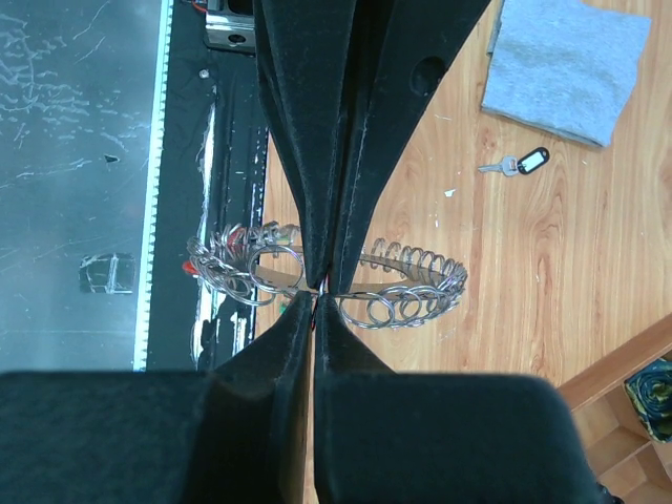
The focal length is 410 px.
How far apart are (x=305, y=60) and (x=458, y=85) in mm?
479

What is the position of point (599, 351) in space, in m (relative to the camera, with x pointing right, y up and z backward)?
(0.350, -0.134, -0.532)

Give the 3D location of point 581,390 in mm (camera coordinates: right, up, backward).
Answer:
(306, -173, -497)

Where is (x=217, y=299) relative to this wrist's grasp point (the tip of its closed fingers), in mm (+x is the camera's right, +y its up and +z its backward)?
(-125, -38, -319)

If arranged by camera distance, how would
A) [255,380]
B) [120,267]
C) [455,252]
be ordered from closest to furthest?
[255,380], [120,267], [455,252]

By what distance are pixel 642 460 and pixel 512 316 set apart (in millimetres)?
255

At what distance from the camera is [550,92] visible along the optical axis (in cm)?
49.3

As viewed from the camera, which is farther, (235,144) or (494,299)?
(494,299)

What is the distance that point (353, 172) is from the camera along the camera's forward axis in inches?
4.41

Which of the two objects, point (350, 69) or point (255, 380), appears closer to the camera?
point (255, 380)

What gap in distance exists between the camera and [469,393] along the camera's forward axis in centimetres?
3.3

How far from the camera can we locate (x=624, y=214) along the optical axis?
53.7cm

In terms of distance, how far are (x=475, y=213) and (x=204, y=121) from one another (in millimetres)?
343

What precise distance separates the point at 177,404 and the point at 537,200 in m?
0.57

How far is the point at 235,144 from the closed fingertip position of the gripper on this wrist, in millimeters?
367

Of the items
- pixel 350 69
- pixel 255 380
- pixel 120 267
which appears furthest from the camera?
pixel 120 267

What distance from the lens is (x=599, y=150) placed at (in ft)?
1.75

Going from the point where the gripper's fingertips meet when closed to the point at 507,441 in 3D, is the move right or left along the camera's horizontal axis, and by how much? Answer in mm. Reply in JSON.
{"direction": "right", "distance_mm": 20}

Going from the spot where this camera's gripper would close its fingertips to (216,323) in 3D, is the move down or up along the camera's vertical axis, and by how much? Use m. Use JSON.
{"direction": "down", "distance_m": 0.066}

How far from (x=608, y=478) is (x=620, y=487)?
0.066 feet

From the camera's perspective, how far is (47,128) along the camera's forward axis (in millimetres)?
443

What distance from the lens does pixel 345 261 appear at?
0.13 meters

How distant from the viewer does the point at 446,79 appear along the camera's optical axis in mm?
506

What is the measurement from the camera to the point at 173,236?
0.46 m

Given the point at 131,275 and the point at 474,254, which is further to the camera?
the point at 474,254

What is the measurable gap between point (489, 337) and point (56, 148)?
55.3cm

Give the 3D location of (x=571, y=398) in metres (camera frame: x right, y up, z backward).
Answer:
(0.291, -0.182, -0.493)
